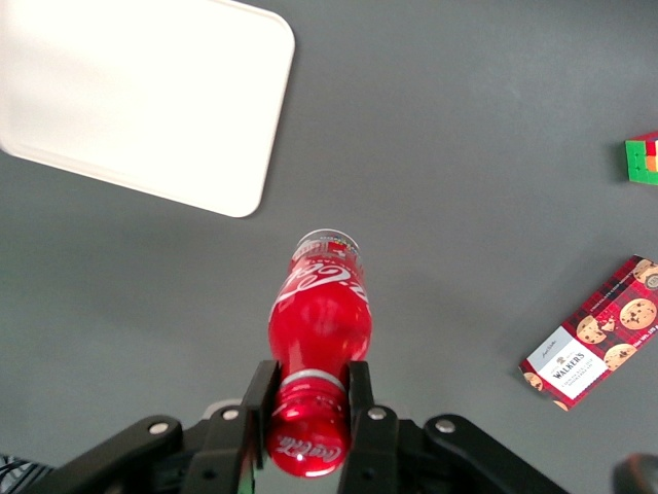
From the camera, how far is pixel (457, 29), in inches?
It's 19.4 inches away.
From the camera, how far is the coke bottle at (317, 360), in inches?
It's 5.9 inches away.
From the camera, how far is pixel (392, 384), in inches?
It's 25.2 inches away.
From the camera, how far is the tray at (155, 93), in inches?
It's 20.8 inches away.
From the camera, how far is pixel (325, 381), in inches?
It's 5.3 inches away.
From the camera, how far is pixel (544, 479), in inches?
It's 3.2 inches away.
